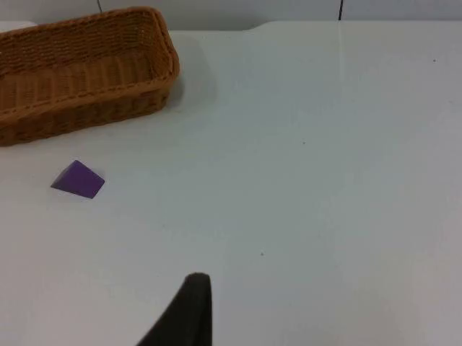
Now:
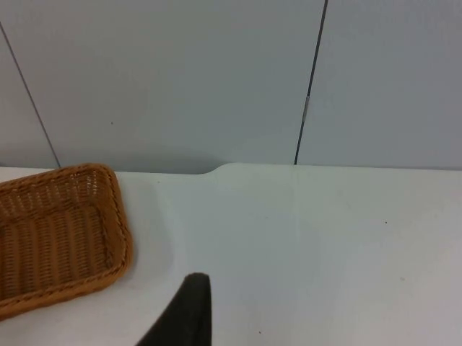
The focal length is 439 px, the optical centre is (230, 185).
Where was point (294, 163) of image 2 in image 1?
[339, 19]
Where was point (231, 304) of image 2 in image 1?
[275, 123]
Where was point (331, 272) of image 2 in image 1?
[378, 98]
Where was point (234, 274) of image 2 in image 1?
[278, 101]
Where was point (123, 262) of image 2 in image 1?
[171, 73]
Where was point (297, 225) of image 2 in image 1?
[342, 65]
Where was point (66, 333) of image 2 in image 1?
[117, 142]
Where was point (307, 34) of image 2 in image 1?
out of view
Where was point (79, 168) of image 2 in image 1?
[127, 11]
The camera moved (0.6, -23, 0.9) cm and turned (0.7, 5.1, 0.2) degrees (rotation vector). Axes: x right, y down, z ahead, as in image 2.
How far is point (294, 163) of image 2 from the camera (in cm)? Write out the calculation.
Match in image 1: (339, 19)
Lens distortion: small
Corrected for the turn = (339, 19) rotated by (-0.7, -5.1, -0.2) degrees = (297, 28)
Disparity in y = 28 − 163 = -135 px
Pixels from centre = 28 − 185 = -157 px
Depth = (focal length × move down − pixels from centre × move ahead) ÷ disparity = (439 × (-23) − (-157) × 0.9) ÷ (-135) = (-10097 − (-141.3)) ÷ (-135) = -9955.7 ÷ (-135) = 73.7 cm
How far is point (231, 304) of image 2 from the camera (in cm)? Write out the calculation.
Match in image 1: (275, 123)
Lens distortion: small
Corrected for the turn = (275, 123) rotated by (-0.7, -5.1, -0.2) degrees = (236, 129)
Disparity in y = 129 − 304 = -175 px
Pixels from centre = 129 − 185 = -56 px
Depth = (focal length × move down − pixels from centre × move ahead) ÷ disparity = (439 × (-23) − (-56) × 0.9) ÷ (-175) = (-10097 − (-50.4)) ÷ (-175) = -10046.6 ÷ (-175) = 57.4 cm
